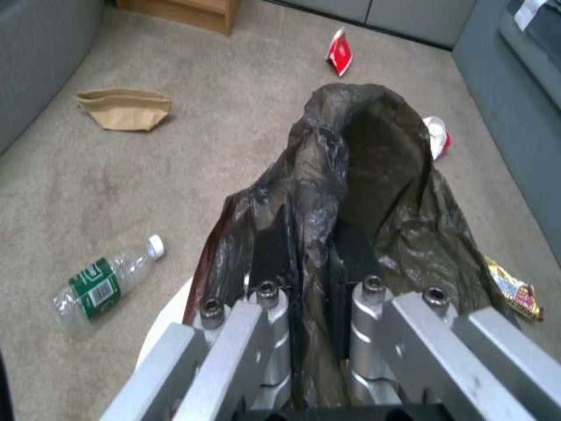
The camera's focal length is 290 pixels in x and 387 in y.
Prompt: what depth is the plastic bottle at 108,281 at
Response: From the look of it, the plastic bottle at 108,281 is 46.8cm from the camera.

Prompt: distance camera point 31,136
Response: The distance between the lens and point 31,136 is 65.0cm.

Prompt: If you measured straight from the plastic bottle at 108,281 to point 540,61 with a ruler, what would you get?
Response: The direct distance between the plastic bottle at 108,281 and point 540,61 works out to 117.7cm.

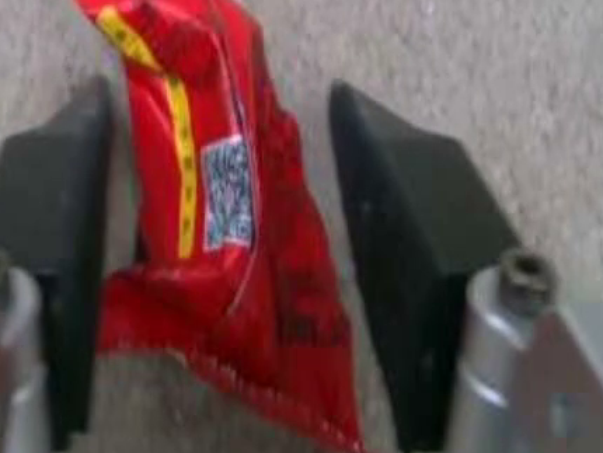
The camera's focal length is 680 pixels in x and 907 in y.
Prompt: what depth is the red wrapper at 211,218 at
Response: From the look of it, the red wrapper at 211,218 is 11.6cm from the camera.

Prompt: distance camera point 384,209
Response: The distance between the lens and point 384,209 is 10.9cm.

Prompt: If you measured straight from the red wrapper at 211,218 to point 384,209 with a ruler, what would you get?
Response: The direct distance between the red wrapper at 211,218 and point 384,209 works out to 2.9cm.

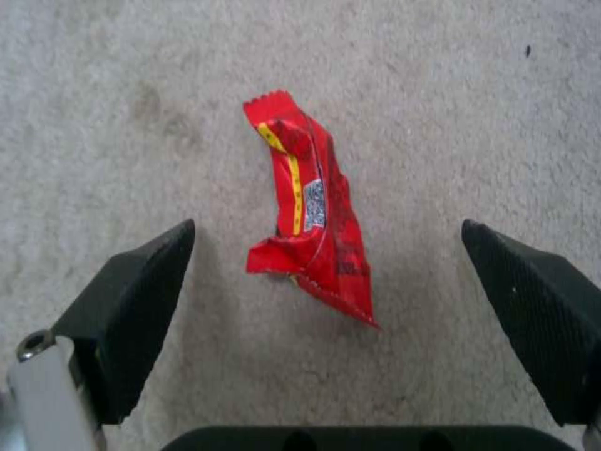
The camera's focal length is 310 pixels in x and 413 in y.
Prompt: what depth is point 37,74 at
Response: From the look of it, point 37,74 is 13.5cm from the camera.

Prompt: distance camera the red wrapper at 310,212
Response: The distance between the lens and the red wrapper at 310,212 is 11.6cm.

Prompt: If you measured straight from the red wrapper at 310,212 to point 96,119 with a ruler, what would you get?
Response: The direct distance between the red wrapper at 310,212 and point 96,119 works out to 10.1cm.

